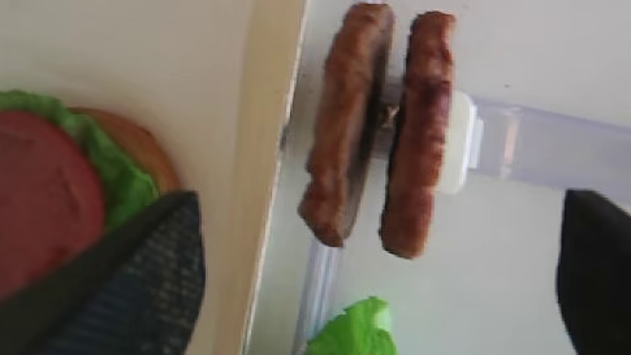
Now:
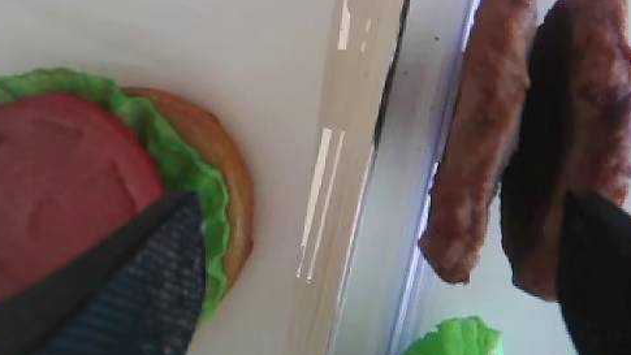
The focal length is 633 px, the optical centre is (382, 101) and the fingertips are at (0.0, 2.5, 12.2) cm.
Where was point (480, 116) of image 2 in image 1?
[334, 103]
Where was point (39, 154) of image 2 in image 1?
out of view
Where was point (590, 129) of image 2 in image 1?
[413, 110]
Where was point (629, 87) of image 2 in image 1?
[441, 77]
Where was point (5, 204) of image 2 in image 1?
out of view
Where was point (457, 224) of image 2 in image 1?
[323, 189]
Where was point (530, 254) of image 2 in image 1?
[387, 217]
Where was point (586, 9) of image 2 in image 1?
[421, 25]
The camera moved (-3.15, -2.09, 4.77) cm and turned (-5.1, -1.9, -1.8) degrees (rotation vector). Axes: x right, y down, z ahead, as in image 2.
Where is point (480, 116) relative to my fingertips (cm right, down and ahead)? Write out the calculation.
Match in image 1: (334, 103)
Lens distortion: small
Corrected for the turn = (334, 103) rotated by (5.1, 1.9, 1.8) degrees = (356, 45)
Parallax in x = 356 - 480 = -124 px
Pixels from centre = 356 - 382 = -26 px
Depth = (focal length * move right - pixels from centre * move ahead) / parallax = (633 * (-3.15) - (-26) * 4.77) / (-124) = (-1993.95 - (-124.02)) / (-124) = -1869.93 / (-124) = 15.1 cm
Right of the camera = (x - centre x) * depth / focal length = (480 - 382) * 15.1 / 633 = 2.3 cm
Down from the camera = (y - centre y) * depth / focal length = (116 - 101) * 15.1 / 633 = 0.4 cm
Offset = (right, down, depth) - fingertips = (2.3, 0.4, 15.1) - (0.0, 2.5, 12.2) = (2.3, -2.1, 2.9) cm
Between the fingers? no
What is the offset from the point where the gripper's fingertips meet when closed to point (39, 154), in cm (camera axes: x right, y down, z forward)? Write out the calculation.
Match in image 1: out of view, so can't triangulate
Depth by eye ≈ 21.8 cm
Right of the camera = (x - centre x) * depth / focal length = (39 - 382) * 21.8 / 633 = -11.8 cm
Down from the camera = (y - centre y) * depth / focal length = (154 - 101) * 21.8 / 633 = 1.8 cm
Offset = (right, down, depth) - fingertips = (-11.8, 1.8, 21.8) - (0.0, 2.5, 12.2) = (-11.8, -0.7, 9.6) cm
Between the fingers? no
